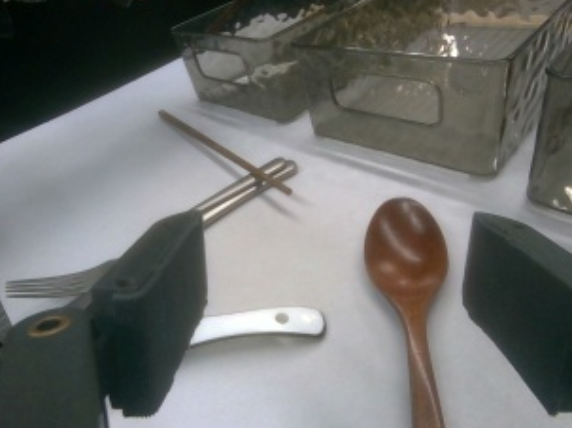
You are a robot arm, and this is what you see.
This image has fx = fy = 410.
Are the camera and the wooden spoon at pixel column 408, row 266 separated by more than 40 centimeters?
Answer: no
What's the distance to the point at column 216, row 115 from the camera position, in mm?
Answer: 415 millimeters
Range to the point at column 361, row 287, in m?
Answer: 0.213 meters
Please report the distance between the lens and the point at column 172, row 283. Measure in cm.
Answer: 7.8 centimeters
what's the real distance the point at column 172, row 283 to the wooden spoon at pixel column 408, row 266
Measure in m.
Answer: 0.144 meters
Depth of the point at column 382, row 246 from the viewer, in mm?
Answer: 209 millimeters
